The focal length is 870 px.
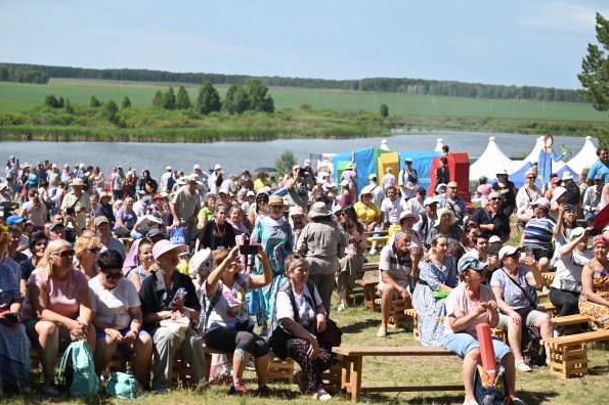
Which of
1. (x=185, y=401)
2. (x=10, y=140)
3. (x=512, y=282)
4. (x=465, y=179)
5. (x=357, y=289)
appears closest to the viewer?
(x=185, y=401)

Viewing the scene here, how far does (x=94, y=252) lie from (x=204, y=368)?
145 cm

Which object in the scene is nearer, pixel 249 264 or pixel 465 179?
pixel 249 264

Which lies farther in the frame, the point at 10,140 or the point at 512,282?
the point at 10,140

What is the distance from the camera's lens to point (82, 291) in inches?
270

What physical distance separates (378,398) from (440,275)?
2198mm

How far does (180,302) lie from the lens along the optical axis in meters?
7.17

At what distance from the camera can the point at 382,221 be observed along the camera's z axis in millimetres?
16126

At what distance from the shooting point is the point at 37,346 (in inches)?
266

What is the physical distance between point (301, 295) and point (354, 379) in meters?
0.84

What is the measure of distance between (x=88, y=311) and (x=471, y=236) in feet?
17.5

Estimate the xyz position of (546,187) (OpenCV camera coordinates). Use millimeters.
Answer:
(5576, -343, 20065)

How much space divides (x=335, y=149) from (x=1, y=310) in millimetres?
69695

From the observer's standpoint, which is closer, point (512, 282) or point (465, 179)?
point (512, 282)

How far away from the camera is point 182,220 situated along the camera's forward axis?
1384 cm

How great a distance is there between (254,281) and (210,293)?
512 mm

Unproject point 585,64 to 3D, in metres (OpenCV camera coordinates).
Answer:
(9.85, -4.82, 30.42)

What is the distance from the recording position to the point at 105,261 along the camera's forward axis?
6.94m

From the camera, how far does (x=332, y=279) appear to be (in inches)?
382

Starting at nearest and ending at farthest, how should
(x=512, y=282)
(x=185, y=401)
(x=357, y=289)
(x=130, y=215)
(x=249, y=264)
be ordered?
(x=185, y=401) → (x=512, y=282) → (x=249, y=264) → (x=357, y=289) → (x=130, y=215)

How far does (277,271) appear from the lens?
963 cm

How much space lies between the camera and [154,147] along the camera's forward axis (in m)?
77.4

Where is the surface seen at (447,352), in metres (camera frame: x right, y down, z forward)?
(1.19, 1.25, 7.24)
